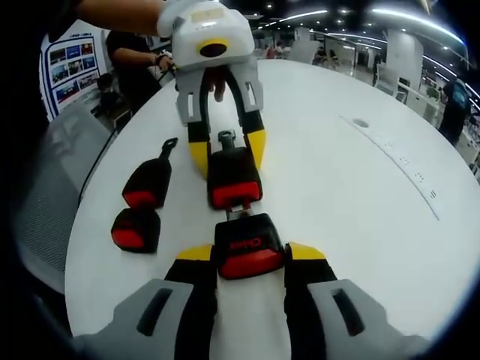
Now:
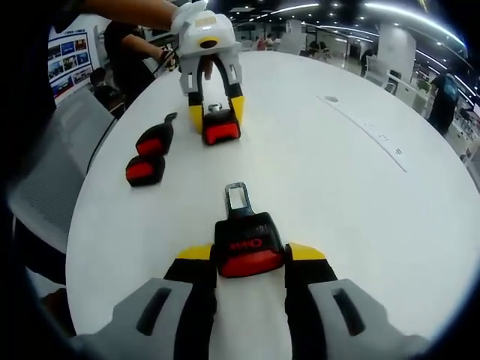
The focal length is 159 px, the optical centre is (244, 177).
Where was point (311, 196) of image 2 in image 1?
hidden
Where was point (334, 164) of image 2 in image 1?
[370, 234]
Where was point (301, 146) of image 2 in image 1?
[333, 209]
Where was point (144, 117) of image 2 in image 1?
[141, 140]
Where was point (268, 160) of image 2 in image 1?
[292, 234]
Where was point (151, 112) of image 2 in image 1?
[149, 135]
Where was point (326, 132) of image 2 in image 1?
[360, 181]
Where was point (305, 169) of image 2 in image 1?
[337, 247]
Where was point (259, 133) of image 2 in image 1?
[279, 185]
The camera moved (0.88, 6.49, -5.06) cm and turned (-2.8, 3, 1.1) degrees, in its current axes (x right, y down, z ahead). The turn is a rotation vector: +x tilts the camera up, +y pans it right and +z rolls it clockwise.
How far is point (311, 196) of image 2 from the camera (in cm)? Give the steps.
Same point in image 1: hidden, so can't triangulate
Estimated depth: about 15.0 cm
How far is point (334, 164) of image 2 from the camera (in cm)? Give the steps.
Same point in image 1: (370, 234)
Lens distortion: too large to triangulate
Estimated depth: about 17.5 cm
